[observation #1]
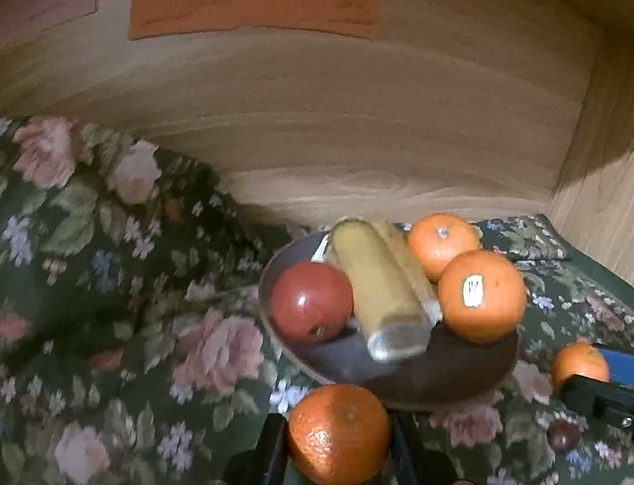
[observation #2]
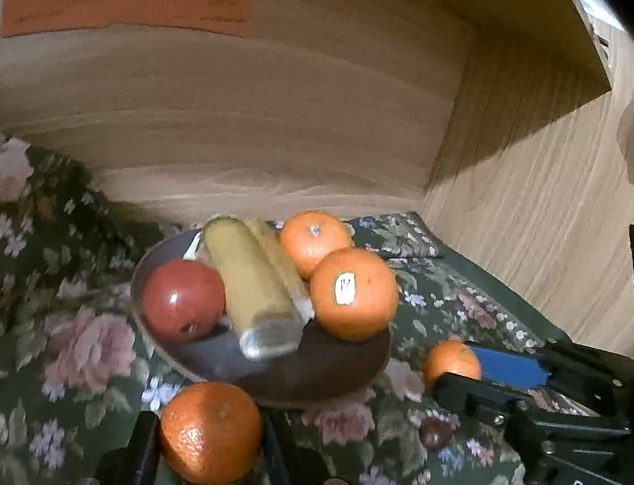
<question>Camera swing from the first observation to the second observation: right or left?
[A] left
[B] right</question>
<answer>B</answer>
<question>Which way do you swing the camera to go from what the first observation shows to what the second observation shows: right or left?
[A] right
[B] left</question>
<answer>A</answer>
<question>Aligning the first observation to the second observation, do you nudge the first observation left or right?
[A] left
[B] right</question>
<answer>A</answer>
